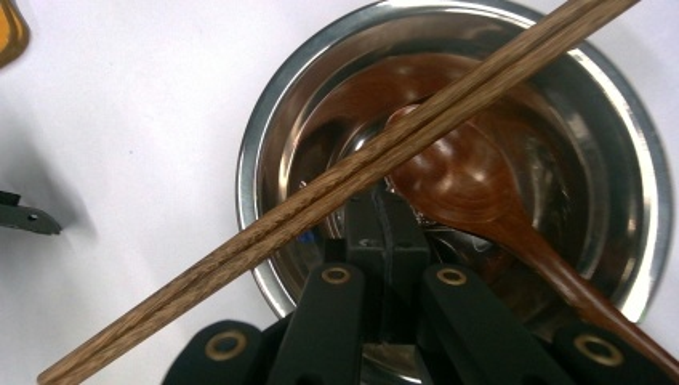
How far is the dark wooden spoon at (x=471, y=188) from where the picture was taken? 136 mm.
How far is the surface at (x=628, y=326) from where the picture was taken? 75 mm.
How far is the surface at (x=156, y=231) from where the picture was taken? 167 mm.
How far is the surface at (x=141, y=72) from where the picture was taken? 184 mm.
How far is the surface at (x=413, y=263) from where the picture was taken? 75 mm.
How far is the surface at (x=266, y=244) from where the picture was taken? 106 mm.
